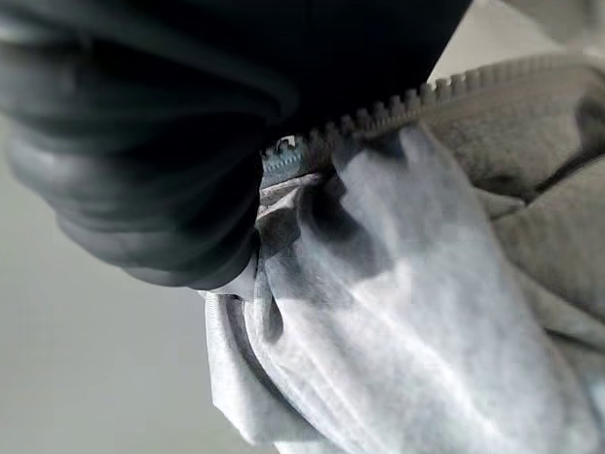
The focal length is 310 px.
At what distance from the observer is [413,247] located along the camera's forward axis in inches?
3.26

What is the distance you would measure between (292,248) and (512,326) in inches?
2.24

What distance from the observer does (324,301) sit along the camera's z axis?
88 millimetres

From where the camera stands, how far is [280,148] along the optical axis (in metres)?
0.090

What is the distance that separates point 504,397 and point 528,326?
1.8 centimetres

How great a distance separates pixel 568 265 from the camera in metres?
0.070

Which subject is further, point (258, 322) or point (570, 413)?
point (258, 322)

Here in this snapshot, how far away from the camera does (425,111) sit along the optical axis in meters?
0.086

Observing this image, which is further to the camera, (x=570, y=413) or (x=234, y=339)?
(x=234, y=339)

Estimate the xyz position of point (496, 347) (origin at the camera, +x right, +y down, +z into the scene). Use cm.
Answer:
(4.7, 2.9, 7.6)

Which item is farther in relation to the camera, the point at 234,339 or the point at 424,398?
the point at 234,339

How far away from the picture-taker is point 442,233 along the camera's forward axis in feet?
0.266

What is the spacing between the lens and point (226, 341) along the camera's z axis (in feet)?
0.351

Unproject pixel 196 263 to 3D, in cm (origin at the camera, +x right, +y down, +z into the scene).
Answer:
(-2.4, 0.8, 6.8)

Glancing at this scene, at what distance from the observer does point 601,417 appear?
2.45 inches

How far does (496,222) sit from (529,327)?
1.03 inches

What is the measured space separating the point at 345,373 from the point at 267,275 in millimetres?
36

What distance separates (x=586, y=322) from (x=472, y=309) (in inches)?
0.84

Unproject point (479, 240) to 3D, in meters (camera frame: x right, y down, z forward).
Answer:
(0.043, 0.003, 0.078)

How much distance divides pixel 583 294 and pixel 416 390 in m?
0.044

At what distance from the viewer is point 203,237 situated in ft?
0.205
